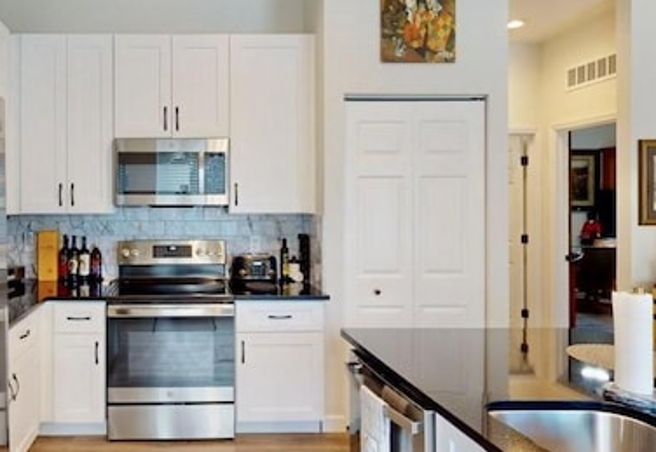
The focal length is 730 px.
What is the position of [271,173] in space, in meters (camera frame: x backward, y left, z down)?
(-4.73, 0.37, -0.33)

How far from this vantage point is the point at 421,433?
198cm

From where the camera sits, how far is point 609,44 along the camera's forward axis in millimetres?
5867

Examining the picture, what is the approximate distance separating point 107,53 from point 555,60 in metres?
4.00

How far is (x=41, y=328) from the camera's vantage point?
164 inches

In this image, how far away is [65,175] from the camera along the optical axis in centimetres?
467

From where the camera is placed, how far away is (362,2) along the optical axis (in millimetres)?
4525

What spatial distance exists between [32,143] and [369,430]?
3.28 metres

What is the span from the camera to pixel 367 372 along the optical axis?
2.53 meters

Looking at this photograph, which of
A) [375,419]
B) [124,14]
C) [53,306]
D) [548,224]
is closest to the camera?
[375,419]

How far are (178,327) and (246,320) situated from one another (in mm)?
407

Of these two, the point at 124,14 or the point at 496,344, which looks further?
the point at 124,14

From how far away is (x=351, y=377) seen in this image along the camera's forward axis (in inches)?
109

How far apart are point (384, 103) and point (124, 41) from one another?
1690mm

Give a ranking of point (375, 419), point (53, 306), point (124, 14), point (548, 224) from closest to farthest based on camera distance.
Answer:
point (375, 419)
point (53, 306)
point (124, 14)
point (548, 224)

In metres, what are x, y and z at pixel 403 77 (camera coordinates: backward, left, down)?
(-4.55, -0.46, -0.90)

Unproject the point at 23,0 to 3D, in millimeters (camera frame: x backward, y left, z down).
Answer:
(-5090, 2090, -1536)

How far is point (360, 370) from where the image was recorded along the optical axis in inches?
103

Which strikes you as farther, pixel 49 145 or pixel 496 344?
pixel 49 145

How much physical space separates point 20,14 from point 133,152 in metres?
1.39

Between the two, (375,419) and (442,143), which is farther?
(442,143)

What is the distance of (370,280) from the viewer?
4564mm

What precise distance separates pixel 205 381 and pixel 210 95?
1806 mm
